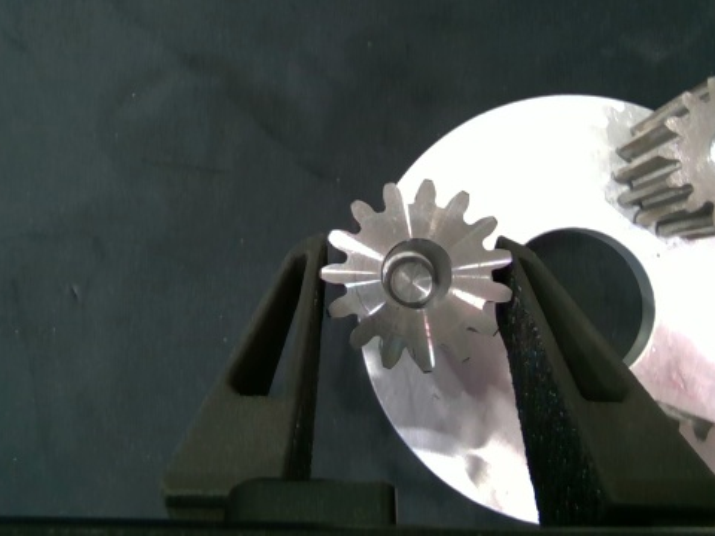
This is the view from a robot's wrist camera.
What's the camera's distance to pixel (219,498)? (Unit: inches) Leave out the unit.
2.5
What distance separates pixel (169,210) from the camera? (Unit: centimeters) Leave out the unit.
16.7
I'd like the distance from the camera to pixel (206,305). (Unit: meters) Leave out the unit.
0.165
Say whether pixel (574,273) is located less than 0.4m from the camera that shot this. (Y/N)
Y
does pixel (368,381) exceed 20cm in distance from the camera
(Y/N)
N
